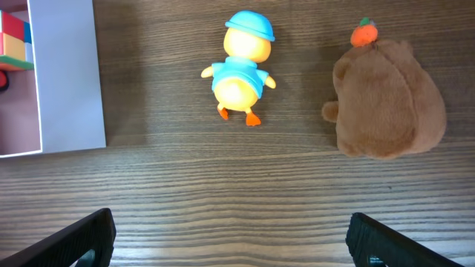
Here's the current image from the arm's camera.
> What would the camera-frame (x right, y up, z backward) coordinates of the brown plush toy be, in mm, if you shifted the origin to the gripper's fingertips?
[122, 51, -97]
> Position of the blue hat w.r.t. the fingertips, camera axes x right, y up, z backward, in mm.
[13, 145, -144]
